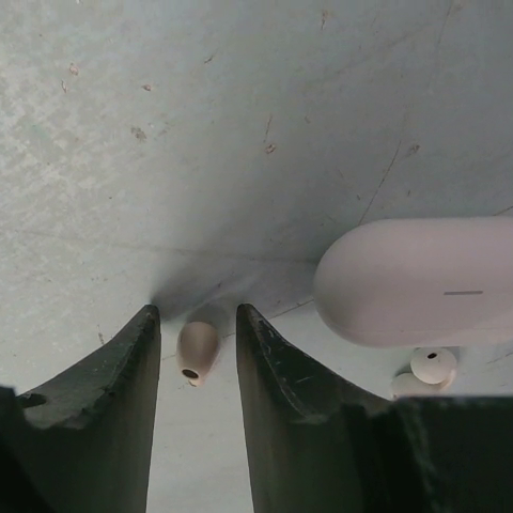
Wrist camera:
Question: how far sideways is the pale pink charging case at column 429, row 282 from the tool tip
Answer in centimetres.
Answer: right: 5.9

